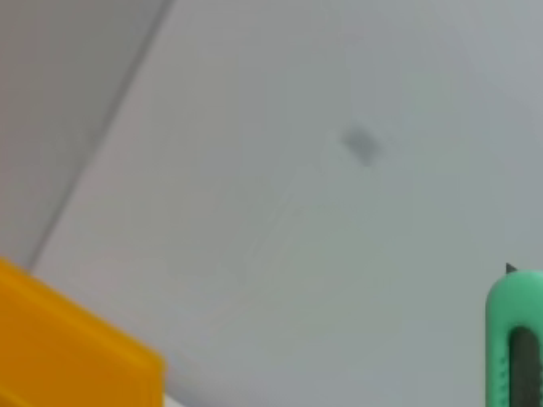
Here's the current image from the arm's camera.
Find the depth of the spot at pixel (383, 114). about 806 mm
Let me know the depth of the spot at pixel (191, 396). about 846 mm
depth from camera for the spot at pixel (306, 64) about 815 mm
